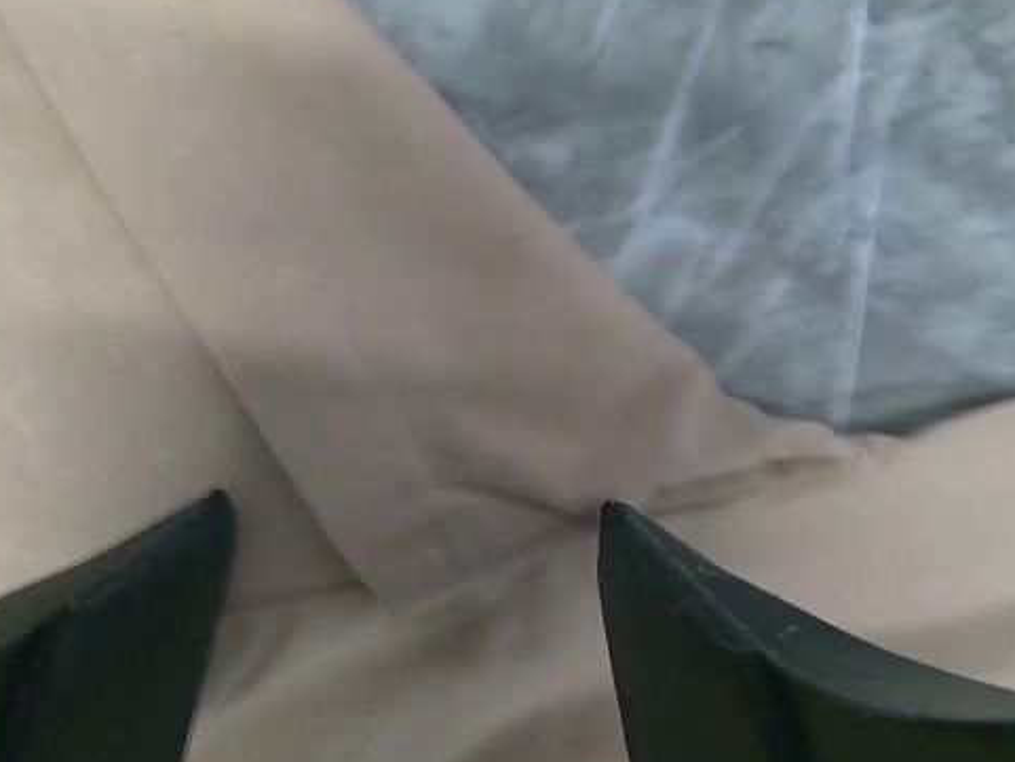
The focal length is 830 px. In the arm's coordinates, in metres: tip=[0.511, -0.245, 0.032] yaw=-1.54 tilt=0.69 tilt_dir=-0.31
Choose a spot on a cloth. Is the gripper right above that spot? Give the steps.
Cloth: pixel (133, 239)
Going straight down, the gripper lands at: (403, 507)
Gap right in the image ~ -0.045 m
Gap up in the image ~ 0.048 m
Image right, in the arm's axes = (cos(yaw), sin(yaw)) = (cos(-1.54), sin(-1.54)) = (0.031, -1.000)
Image up, in the arm's axes = (-sin(yaw), cos(yaw)) = (1.000, 0.031)
Move = gap right * image right + gap up * image up = -0.045 * (0.031, -1.000) + 0.048 * (1.000, 0.031) = (0.047, 0.046) m
New position = tip + move = (0.511, -0.245) + (0.047, 0.046) = (0.558, -0.199) m
Length of the move = sqrt(0.047**2 + 0.046**2) = 0.066 m
Lined up (within 0.02 m)? 0.066 >= 0.02, so no
